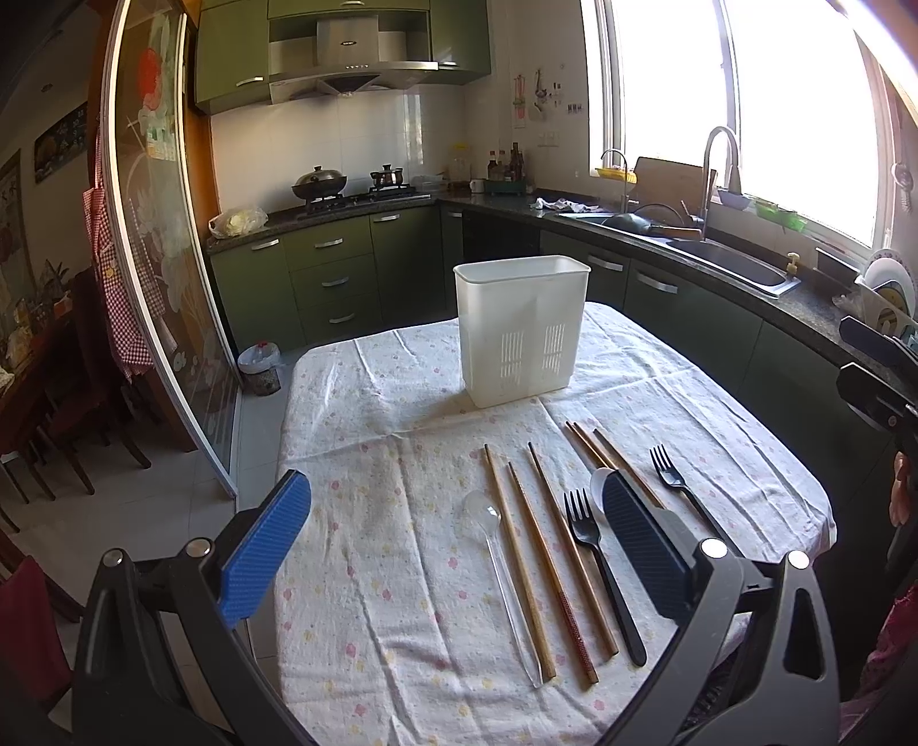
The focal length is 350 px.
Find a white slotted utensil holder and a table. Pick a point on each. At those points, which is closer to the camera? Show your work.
White slotted utensil holder: pixel (521, 329), depth ~ 37.1 cm
Table: pixel (368, 414), depth ~ 42.1 cm
Depths: 37.1 < 42.1
Closer: white slotted utensil holder
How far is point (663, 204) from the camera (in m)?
1.10
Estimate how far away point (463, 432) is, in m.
0.39
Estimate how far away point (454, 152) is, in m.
2.16
